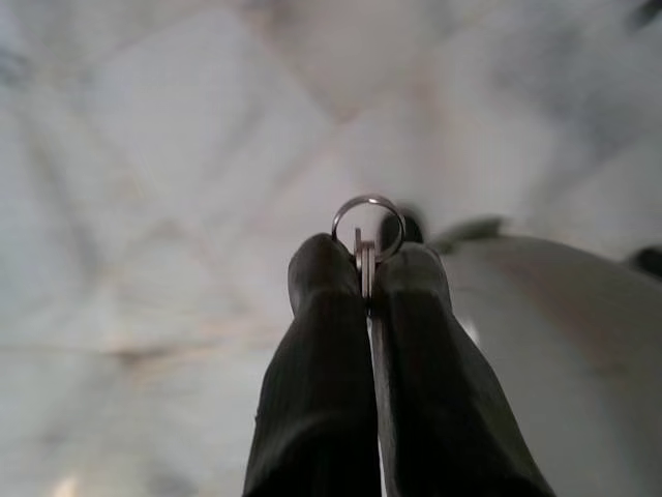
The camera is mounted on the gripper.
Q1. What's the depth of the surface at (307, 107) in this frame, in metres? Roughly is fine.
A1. 0.62 m

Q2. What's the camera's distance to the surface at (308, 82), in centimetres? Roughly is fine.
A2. 62 cm

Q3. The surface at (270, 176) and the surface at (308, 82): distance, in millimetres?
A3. 151 mm

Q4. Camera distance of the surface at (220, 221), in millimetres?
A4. 664 mm

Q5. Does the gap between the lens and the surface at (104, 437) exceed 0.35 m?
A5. Yep

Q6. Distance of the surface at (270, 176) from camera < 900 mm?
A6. Yep

